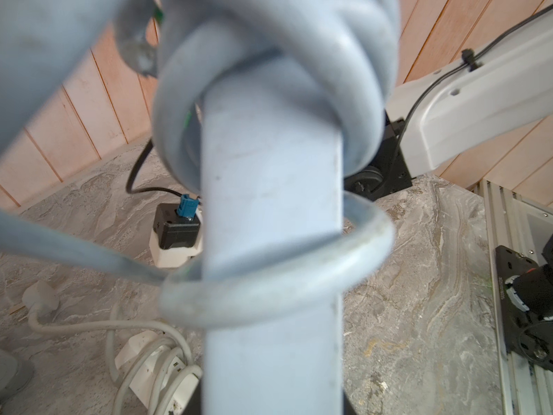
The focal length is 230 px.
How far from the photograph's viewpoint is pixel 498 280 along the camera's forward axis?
1.391 feet

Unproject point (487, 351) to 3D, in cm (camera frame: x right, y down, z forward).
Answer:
(30.3, 19.3, 34.3)

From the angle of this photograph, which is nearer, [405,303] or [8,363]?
[8,363]

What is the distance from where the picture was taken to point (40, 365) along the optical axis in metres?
0.239

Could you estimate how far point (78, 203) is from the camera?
1.197ft

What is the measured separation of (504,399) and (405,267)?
183 millimetres

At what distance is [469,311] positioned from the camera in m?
0.376

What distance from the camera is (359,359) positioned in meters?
0.303

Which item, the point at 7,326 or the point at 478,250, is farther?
the point at 478,250

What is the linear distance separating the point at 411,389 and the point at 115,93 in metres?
0.634

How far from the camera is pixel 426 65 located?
536mm

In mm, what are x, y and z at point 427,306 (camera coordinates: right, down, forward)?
(231, 143, 367)

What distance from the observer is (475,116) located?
173mm

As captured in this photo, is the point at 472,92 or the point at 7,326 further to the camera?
the point at 7,326

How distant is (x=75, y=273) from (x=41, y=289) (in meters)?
0.044

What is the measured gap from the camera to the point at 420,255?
42.6 cm

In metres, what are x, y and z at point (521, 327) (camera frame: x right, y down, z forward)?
(0.372, 0.171, 0.367)

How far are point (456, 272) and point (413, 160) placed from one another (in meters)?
0.338

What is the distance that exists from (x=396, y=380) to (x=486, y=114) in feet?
0.961

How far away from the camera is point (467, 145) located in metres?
0.183

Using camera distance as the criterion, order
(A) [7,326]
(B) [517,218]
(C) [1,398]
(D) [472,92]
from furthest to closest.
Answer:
1. (B) [517,218]
2. (A) [7,326]
3. (C) [1,398]
4. (D) [472,92]

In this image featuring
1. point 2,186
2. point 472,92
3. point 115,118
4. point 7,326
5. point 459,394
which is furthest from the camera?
point 115,118

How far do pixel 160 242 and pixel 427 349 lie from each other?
0.370 metres
